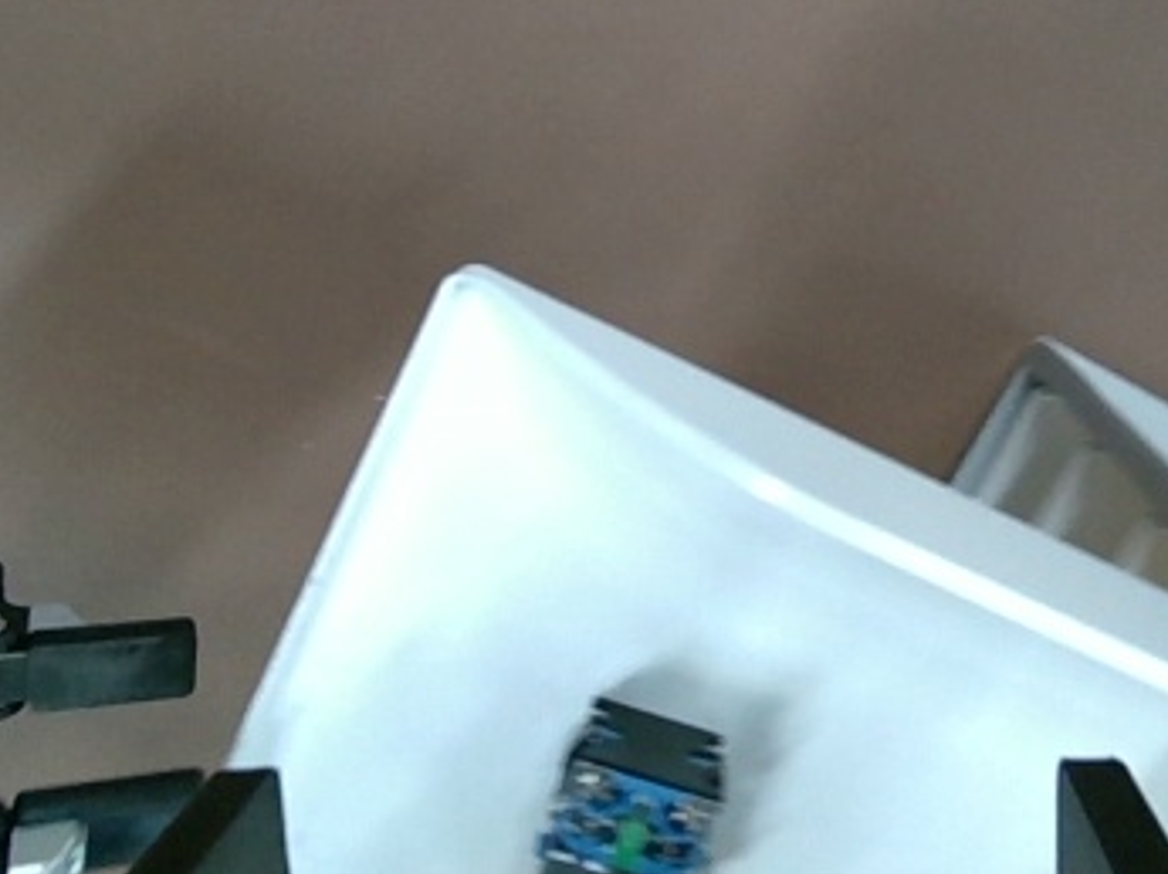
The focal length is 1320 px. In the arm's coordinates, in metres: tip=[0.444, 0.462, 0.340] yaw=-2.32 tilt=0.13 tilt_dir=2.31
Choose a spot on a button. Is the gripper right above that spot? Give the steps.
Button: at (621, 838)
Spot straight below the gripper: (731, 248)
Offset right in the picture ≈ -0.021 m
Offset up in the picture ≈ -0.081 m
Picture right, in the arm's axes = (cos(yaw), sin(yaw)) = (cos(-2.32), sin(-2.32)) = (-0.681, -0.732)
Picture up, in the arm's axes = (-sin(yaw), cos(yaw)) = (0.732, -0.681)
Move = offset right × picture right + offset up × picture up = -0.021 × (-0.681, -0.732) + (-0.081) × (0.732, -0.681) = (-0.045, 0.071) m
Goal = tip + move = (0.444, 0.462) + (-0.045, 0.071) = (0.399, 0.533) m
Length of the move = √((-0.045)² + 0.071²) = 0.084 m
Lined up (within 0.02 m)? 0.084 ≥ 0.02, so no
